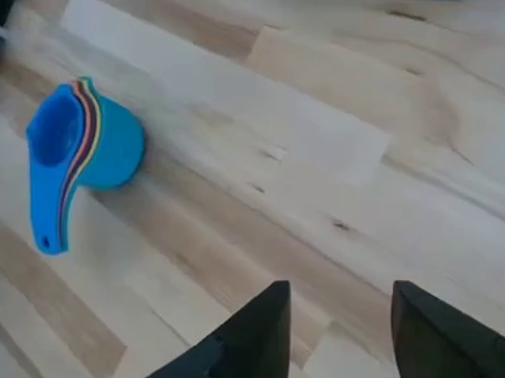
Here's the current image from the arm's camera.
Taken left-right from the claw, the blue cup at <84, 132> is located 19 centimetres to the left.
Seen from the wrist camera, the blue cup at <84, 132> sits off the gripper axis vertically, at 1 centimetre up.
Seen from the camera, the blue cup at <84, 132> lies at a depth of 34 centimetres.
